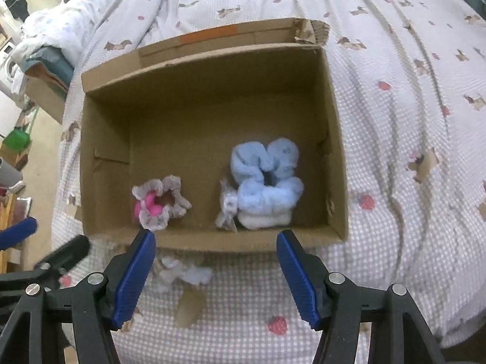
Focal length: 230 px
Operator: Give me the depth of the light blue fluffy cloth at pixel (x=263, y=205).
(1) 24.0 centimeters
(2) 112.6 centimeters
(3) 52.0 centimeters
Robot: (1) 24.0 centimeters
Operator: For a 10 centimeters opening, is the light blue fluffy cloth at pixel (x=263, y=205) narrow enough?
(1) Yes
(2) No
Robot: (1) Yes
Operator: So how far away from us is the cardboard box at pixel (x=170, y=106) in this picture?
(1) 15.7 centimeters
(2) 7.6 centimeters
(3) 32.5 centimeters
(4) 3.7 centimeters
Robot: (3) 32.5 centimeters
